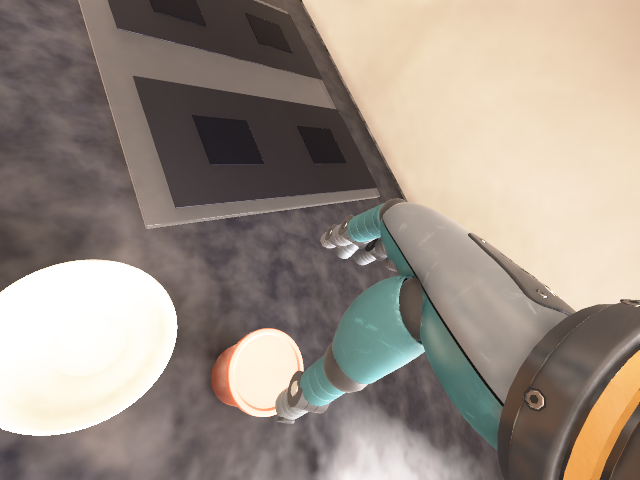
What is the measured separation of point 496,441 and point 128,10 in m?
0.72

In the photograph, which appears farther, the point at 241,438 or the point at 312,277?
the point at 312,277

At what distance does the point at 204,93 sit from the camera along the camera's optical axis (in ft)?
1.66

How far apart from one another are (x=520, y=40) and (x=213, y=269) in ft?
2.19

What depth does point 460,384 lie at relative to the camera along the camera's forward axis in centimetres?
7.1

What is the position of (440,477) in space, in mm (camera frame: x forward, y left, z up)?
(462, -200, -394)

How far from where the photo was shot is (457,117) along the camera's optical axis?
0.61 meters

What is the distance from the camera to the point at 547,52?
0.48 m

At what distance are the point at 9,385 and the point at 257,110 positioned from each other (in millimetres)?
523

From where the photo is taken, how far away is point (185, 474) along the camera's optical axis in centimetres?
29.5

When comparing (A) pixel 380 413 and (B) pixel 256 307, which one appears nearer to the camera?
(B) pixel 256 307

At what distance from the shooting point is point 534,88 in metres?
0.51

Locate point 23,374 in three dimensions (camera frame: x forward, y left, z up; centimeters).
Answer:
(25.2, 26.8, -12.2)

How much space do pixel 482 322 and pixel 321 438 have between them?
40.5cm

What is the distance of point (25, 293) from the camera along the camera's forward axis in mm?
256

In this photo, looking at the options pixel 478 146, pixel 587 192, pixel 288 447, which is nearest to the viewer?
pixel 288 447

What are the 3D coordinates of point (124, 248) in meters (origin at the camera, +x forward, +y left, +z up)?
(0.350, 0.246, -0.011)

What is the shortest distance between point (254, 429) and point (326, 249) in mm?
301

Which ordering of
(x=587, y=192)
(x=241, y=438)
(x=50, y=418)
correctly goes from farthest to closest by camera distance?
1. (x=587, y=192)
2. (x=241, y=438)
3. (x=50, y=418)

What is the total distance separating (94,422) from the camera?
0.23 m

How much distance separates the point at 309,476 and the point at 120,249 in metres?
0.38

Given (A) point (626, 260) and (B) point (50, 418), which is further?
(A) point (626, 260)

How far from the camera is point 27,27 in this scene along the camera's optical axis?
397 mm
